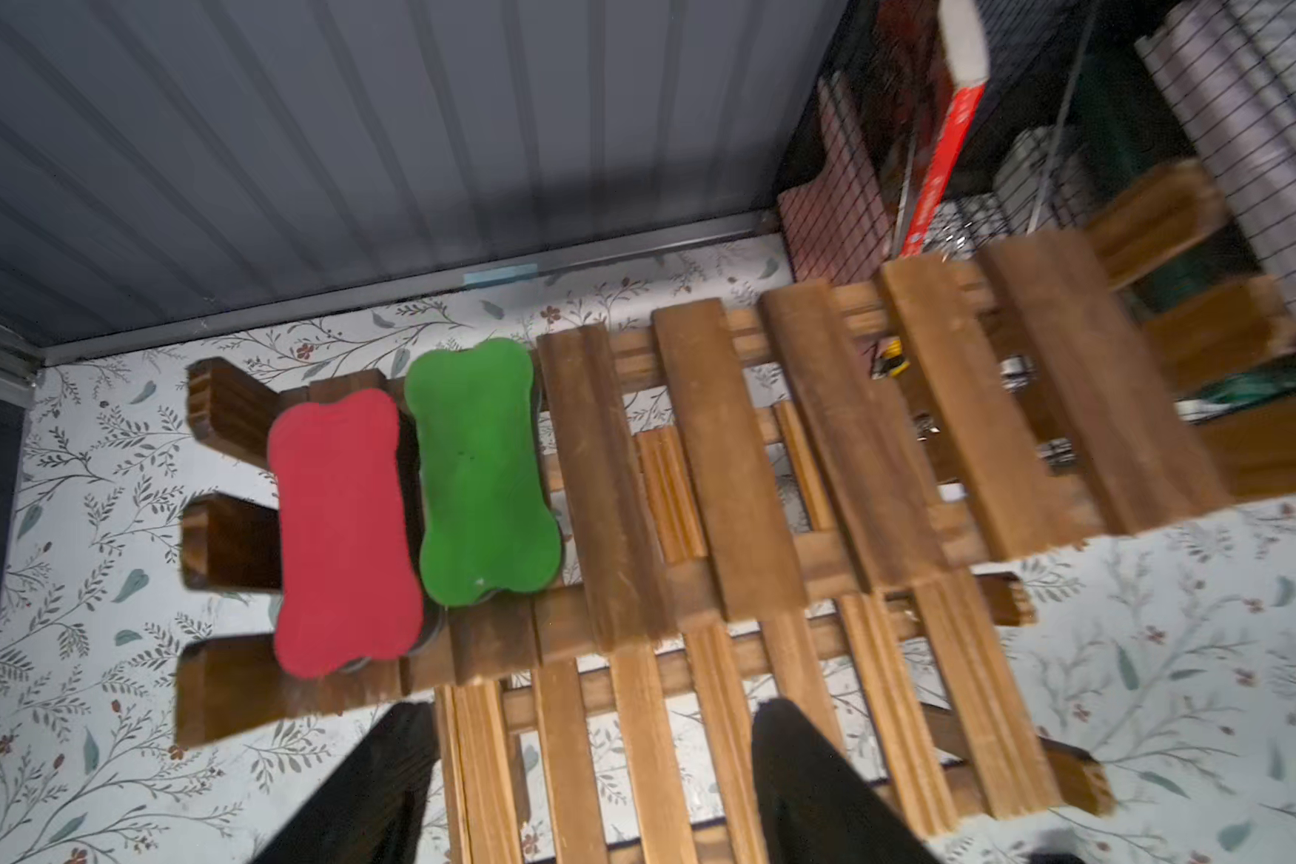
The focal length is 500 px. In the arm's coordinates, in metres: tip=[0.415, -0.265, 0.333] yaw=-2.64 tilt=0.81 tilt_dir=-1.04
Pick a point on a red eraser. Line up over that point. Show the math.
Red eraser: at (344, 531)
Spot straight below the gripper: (592, 667)
Error right in the image ≈ -0.065 m
Error up in the image ≈ 0.039 m
Image right, in the arm's axes = (cos(yaw), sin(yaw)) = (cos(-2.64), sin(-2.64)) = (-0.877, -0.481)
Image up, in the arm's axes = (-sin(yaw), cos(yaw)) = (0.481, -0.877)
Move = error right * image right + error up * image up = -0.065 * (-0.877, -0.481) + 0.039 * (0.481, -0.877) = (0.076, -0.003) m
Goal = tip + move = (0.415, -0.265) + (0.076, -0.003) = (0.491, -0.268) m
Length of the move = sqrt(0.076^2 + (-0.003)^2) = 0.076 m
Lined up already (within 0.02 m)? 0.076 >= 0.02, so no
